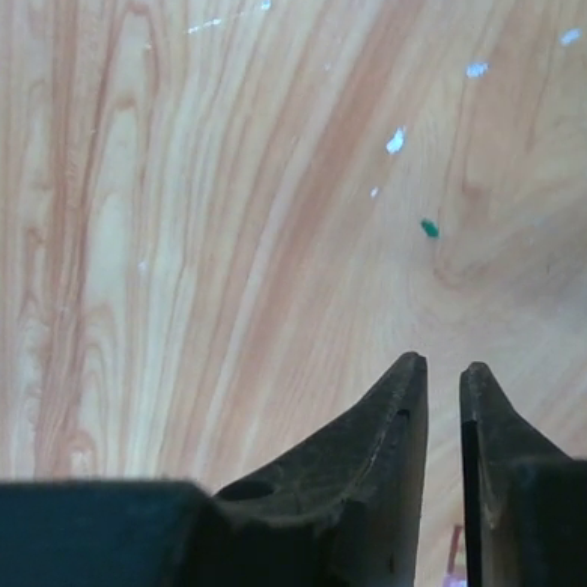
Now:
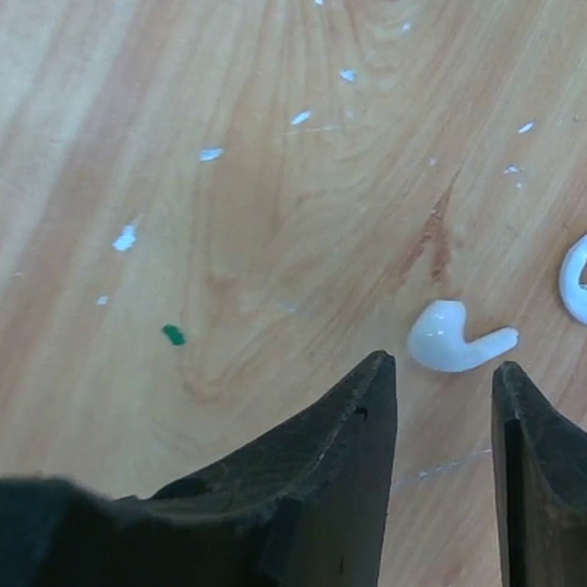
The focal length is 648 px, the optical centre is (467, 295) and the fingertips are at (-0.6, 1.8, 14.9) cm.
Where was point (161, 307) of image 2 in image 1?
[421, 204]
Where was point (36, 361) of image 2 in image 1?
[323, 232]
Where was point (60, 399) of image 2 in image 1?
[339, 266]
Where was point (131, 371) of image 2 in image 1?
[393, 251]
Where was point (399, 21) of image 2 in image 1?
out of view
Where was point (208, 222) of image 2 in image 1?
[468, 133]
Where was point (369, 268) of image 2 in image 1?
out of view
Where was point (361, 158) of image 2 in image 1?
out of view
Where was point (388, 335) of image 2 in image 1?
out of view
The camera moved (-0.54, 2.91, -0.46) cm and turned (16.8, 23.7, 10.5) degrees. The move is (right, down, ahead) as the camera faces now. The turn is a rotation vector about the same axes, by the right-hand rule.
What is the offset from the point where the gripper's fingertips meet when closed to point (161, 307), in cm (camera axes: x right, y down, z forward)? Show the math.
Same point in image 1: (421, 204)
Lens distortion: small
Corrected for the turn = (421, 204) rotated by (-16.8, -23.7, -10.5) degrees = (125, 437)
Parallax in y = 437 − 307 = 130 px
Pixels from centre = 437 − 295 = 142 px
Depth = (focal length × move down − pixels from centre × move ahead) / parallax = (648 × 2.91 − 142 × (-0.46)) / 130 = (1885.68 − (-65.32)) / 130 = 1951 / 130 = 15.0 cm
Right of the camera = (x − centre x) × depth / focal length = (161 − 467) × 15.0 / 648 = -7.1 cm
Down from the camera = (y − centre y) × depth / focal length = (307 − 295) × 15.0 / 648 = 0.3 cm
From the fingertips = (right, down, depth) − fingertips = (-7.1, 0.3, 15.0) − (-0.6, 1.8, 14.9) = (-6.5, -1.5, 0.1) cm
Between the fingers? no
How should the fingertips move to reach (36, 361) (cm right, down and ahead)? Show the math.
Same point in image 1: (323, 232)
Lens distortion: small
Corrected for the turn = (323, 232) rotated by (-16.8, -23.7, -10.5) degrees = (-8, 497)
Parallax in y = 497 − 361 = 136 px
Pixels from centre = 497 − 295 = 202 px
Depth = (focal length × move down − pixels from centre × move ahead) / parallax = (648 × 2.91 − 202 × (-0.46)) / 136 = (1885.68 − (-92.92)) / 136 = 1978.6 / 136 = 14.5 cm
Right of the camera = (x − centre x) × depth / focal length = (36 − 467) × 14.5 / 648 = -9.6 cm
Down from the camera = (y − centre y) × depth / focal length = (361 − 295) × 14.5 / 648 = 1.5 cm
From the fingertips = (right, down, depth) − fingertips = (-9.6, 1.5, 14.5) − (-0.6, 1.8, 14.9) = (-9.0, -0.3, -0.4) cm
Between the fingers? no
